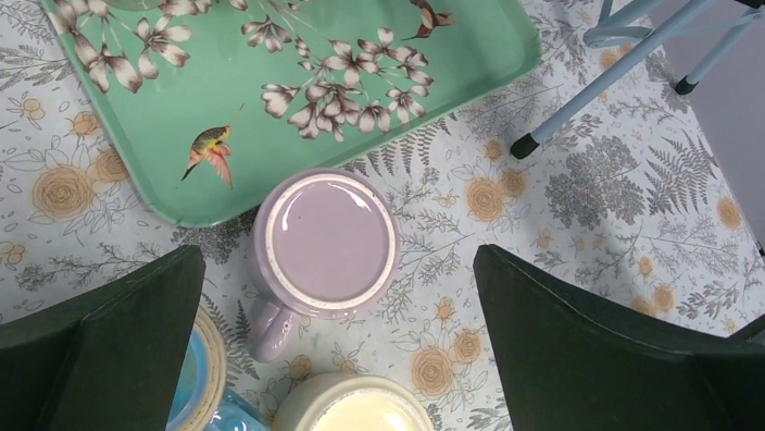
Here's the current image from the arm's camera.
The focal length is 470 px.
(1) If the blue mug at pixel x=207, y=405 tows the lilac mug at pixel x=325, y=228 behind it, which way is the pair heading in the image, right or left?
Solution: left
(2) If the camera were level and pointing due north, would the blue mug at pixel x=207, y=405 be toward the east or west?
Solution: west
